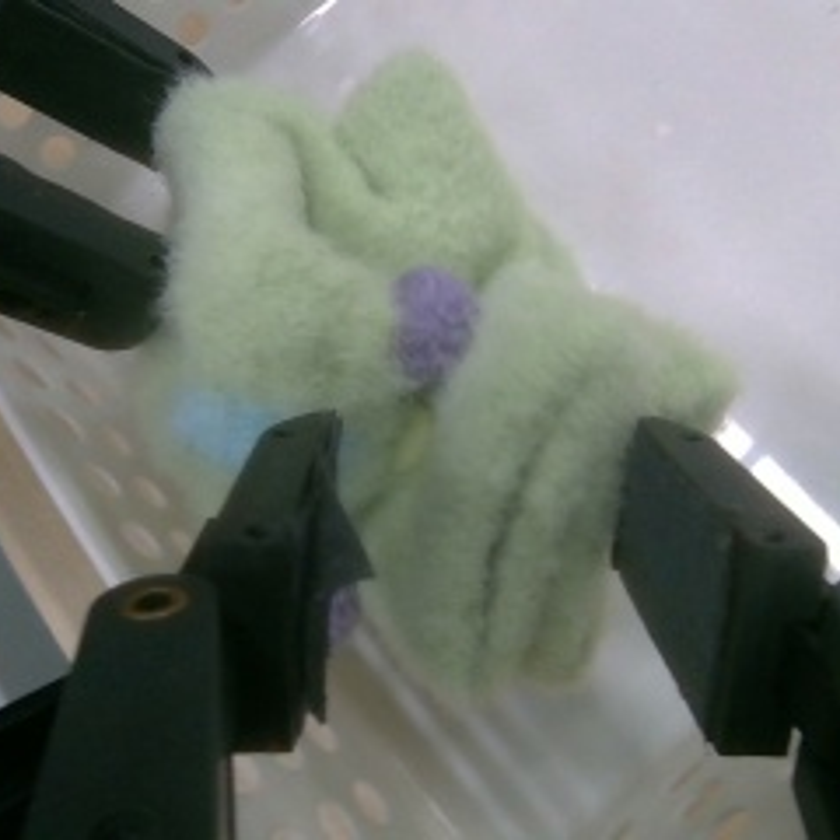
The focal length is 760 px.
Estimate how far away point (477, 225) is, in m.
0.106
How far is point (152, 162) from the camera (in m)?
0.146
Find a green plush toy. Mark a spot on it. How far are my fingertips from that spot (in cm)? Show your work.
Where the fingertips would meet: at (468, 464), depth: about 11.2 cm
Green plush toy: at (379, 299), depth: about 9.7 cm
Forward = object depth - fingertip depth = 9.7 - 11.2 = -1.5 cm
Right of the fingertips: about -1.2 cm
Down from the fingertips: about -2.2 cm
Distance = sqrt(forward^2 + right^2 + down^2) = sqrt((-1.5)^2 + (-1.2)^2 + (-2.2)^2) = 2.9 cm
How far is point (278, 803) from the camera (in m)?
0.102
